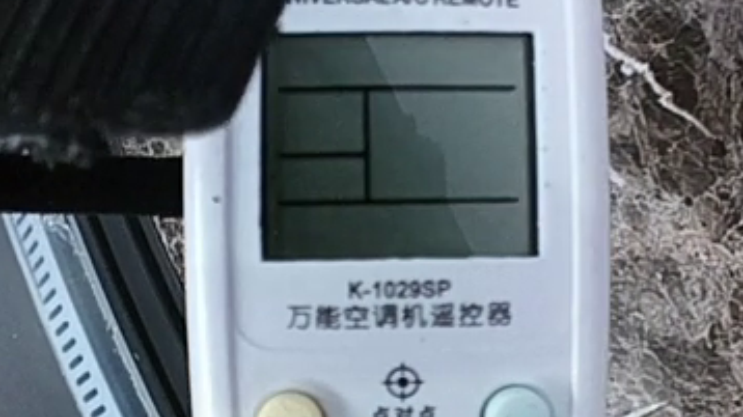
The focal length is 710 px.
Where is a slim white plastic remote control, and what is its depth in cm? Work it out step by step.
Pixel: (399, 204)
Edge pixels: (189, 302), (607, 302)
Size in pixels = 607 − 189 = 418 px
Physical size ≈ 4.6 cm
Distance from the camera = focal length × physical size ÷ size in pixels = 710 × 4.6 ÷ 418 = 7.8 cm
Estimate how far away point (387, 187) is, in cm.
7.5
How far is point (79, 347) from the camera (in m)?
0.381
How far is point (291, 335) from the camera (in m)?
0.074
